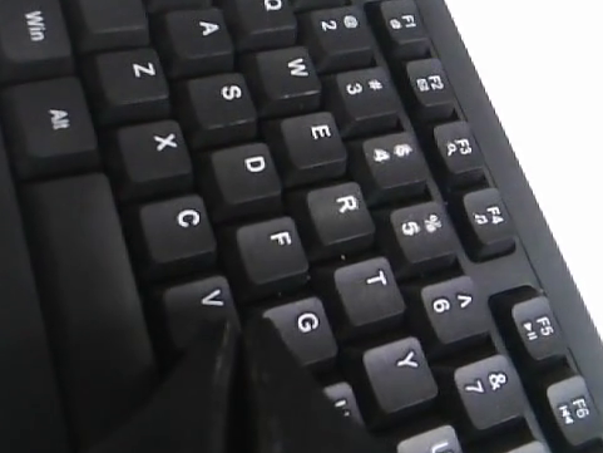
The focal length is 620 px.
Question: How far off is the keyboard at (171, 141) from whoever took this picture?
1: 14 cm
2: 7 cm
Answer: 1

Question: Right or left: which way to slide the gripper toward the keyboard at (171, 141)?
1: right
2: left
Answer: 2

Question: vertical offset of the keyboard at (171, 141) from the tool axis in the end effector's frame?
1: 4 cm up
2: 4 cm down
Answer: 1

